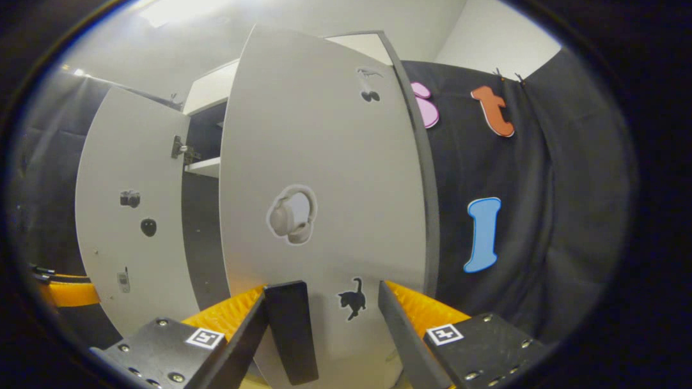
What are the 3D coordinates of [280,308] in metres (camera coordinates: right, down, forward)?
(-0.043, 0.089, 0.115)

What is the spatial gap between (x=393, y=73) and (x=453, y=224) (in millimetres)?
585

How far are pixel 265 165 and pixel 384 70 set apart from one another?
0.290 meters

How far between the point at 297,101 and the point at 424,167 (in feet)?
0.658

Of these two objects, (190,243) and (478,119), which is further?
(478,119)

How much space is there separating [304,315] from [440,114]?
2.628ft

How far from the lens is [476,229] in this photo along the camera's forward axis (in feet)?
2.127

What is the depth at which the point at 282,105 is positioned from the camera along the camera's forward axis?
161 mm

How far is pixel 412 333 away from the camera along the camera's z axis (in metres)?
0.074

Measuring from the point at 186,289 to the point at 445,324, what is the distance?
0.504 metres

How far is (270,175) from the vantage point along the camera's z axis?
5.78 inches

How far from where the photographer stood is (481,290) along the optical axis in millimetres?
647

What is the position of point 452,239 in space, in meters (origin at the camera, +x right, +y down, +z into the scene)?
(0.390, 0.178, 0.660)

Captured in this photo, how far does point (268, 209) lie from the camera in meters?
0.142

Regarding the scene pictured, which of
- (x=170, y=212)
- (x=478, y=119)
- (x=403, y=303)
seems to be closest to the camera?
(x=403, y=303)

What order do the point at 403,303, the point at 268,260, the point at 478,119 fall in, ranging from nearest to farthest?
the point at 403,303 < the point at 268,260 < the point at 478,119

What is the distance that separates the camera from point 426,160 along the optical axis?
285 millimetres

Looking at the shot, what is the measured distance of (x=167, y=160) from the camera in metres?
0.311

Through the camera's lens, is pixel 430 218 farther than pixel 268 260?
Yes

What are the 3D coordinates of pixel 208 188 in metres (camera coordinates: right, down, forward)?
(-0.366, -0.021, 0.463)

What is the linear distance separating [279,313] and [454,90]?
94.1cm

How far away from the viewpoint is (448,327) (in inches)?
2.73

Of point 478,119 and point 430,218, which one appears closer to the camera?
point 430,218
